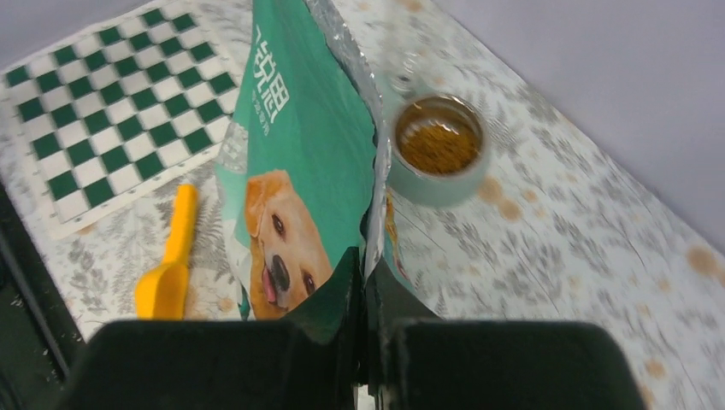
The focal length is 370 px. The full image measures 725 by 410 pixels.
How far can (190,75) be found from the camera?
574 mm

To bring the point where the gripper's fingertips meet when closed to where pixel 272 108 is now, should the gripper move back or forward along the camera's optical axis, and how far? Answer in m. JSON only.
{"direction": "forward", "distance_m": 0.045}

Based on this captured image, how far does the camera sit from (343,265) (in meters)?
0.12

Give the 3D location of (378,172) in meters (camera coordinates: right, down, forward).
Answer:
(0.004, -0.012, 0.123)

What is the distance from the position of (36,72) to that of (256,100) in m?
0.60

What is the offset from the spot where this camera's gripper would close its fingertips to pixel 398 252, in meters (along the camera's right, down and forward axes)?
(0.043, 0.038, 0.333)

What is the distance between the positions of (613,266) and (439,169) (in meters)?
0.26

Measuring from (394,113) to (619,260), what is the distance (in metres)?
0.36

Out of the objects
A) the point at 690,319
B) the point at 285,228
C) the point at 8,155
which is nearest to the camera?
the point at 285,228

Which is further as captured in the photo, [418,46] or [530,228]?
[418,46]

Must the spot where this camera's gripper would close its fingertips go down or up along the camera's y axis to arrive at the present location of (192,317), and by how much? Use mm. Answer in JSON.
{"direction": "down", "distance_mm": 114}

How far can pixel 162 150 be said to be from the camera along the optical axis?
527 millimetres

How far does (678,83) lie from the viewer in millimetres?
414

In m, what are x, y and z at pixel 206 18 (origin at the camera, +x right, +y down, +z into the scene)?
(-0.268, -0.321, 0.616)

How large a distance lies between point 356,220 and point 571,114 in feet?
1.75

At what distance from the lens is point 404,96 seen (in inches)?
19.50

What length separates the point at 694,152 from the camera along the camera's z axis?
0.45 meters

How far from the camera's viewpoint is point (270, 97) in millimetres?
194

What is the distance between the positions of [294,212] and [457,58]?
0.51m

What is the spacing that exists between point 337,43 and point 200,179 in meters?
0.43

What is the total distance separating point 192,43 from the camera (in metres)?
0.60

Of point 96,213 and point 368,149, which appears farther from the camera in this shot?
point 96,213

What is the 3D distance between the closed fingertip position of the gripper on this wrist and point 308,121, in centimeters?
6.8

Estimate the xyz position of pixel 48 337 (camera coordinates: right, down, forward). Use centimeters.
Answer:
(-38.7, 15.7, 44.5)

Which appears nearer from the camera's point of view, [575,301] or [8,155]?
[575,301]

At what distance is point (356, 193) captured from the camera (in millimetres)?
151

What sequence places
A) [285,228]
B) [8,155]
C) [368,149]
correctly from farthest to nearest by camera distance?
[8,155], [285,228], [368,149]
